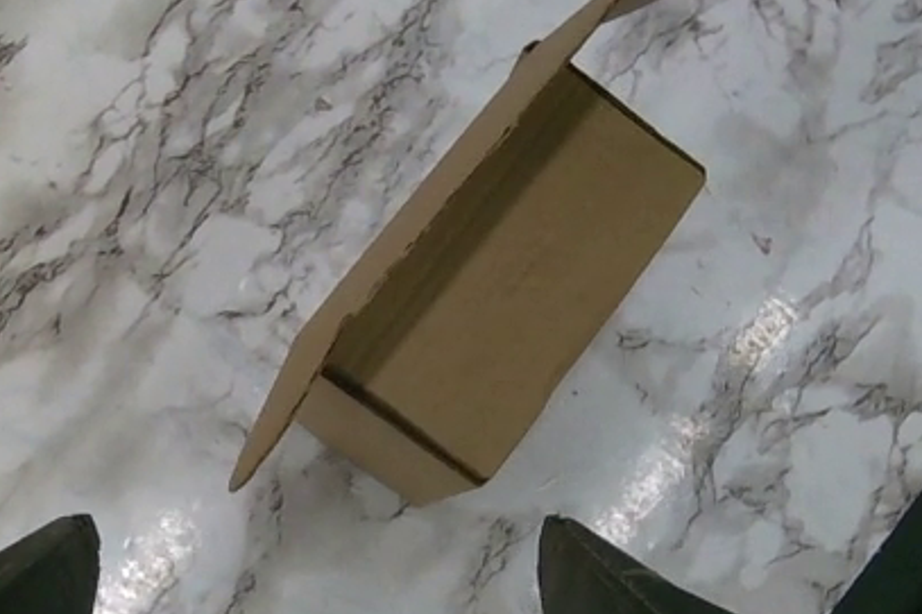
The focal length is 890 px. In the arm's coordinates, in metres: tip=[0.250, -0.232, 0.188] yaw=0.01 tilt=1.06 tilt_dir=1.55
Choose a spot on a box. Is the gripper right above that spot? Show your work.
Box: at (429, 361)
Where the gripper would land: (308, 569)
Offset right in the picture ≈ 0.030 m
Offset up in the picture ≈ 0.050 m
Picture right, in the arm's axes = (cos(yaw), sin(yaw)) = (cos(0.01), sin(0.01)) = (1.000, 0.010)
Picture up, in the arm's axes = (-sin(yaw), cos(yaw)) = (-0.010, 1.000)
Move = offset right * picture right + offset up * picture up = 0.030 * (1.000, 0.010) + 0.050 * (-0.010, 1.000) = (0.029, 0.050) m
Goal = tip + move = (0.250, -0.232) + (0.029, 0.050) = (0.279, -0.182) m
Length of the move = sqrt(0.029^2 + 0.050^2) = 0.058 m
Lined up (within 0.02 m)? 0.058 >= 0.02, so no
